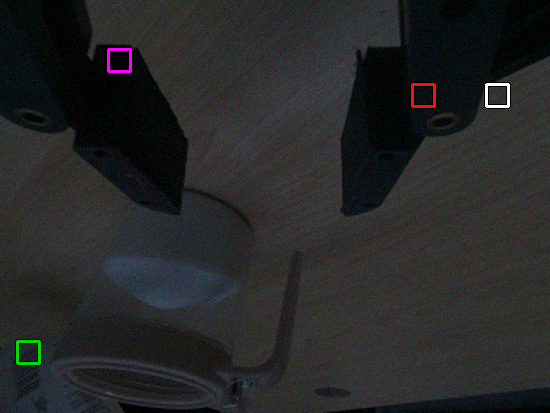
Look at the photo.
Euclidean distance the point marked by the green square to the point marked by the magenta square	42.6 cm
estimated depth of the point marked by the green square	39.9 cm
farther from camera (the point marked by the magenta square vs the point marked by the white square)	The point marked by the white square
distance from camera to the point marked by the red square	6.2 cm
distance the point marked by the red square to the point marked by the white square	16.2 cm
